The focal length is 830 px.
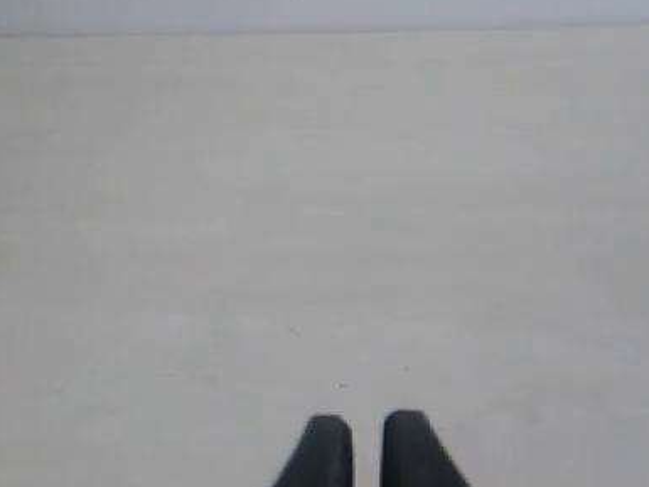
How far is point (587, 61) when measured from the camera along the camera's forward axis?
58.4 centimetres

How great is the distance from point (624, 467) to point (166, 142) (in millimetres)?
361

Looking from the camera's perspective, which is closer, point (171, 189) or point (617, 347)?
point (617, 347)

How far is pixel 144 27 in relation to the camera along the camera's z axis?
705 mm

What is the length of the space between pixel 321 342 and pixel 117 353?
9.6 centimetres

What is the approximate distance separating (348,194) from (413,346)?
0.131 meters

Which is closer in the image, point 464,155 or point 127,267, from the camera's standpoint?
point 127,267

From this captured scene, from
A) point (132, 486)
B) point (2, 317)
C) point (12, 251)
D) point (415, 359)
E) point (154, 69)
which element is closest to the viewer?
point (132, 486)

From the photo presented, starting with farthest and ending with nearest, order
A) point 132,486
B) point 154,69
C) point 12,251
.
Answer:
point 154,69
point 12,251
point 132,486

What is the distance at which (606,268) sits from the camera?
0.403 metres

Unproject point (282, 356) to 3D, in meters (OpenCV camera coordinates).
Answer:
(-0.019, 0.052, 0.380)

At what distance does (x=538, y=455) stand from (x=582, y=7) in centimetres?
41.4

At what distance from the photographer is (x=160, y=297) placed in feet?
1.393

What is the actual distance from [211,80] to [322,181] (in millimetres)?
175

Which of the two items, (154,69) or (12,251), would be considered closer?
(12,251)

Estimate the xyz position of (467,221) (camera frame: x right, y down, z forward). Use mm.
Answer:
(78, -12, 446)

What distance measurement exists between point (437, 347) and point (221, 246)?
5.55 inches

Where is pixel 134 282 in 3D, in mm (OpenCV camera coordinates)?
(-98, 20, 436)

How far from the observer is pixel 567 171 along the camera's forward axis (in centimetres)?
47.5

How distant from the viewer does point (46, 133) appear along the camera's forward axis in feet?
1.909

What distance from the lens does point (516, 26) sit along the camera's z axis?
2.096 feet

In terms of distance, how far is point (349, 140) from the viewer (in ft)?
1.740

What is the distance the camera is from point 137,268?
0.446m
